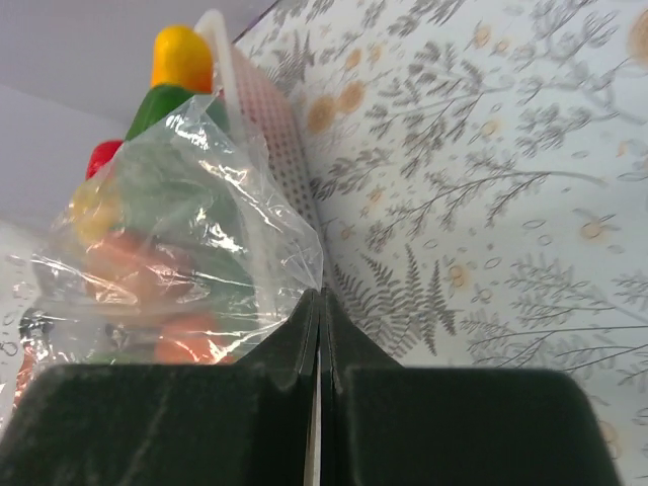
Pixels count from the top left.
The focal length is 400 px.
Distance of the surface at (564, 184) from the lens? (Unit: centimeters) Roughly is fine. Approx. 21 centimeters
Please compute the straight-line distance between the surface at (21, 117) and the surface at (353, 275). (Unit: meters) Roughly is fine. Approx. 0.78 meters
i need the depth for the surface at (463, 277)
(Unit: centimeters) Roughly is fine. Approx. 25 centimeters
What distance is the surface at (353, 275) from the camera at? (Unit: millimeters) Approx. 318 millimeters
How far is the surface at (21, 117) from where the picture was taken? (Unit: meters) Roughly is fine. Approx. 0.74 meters
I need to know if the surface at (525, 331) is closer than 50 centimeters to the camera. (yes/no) Yes
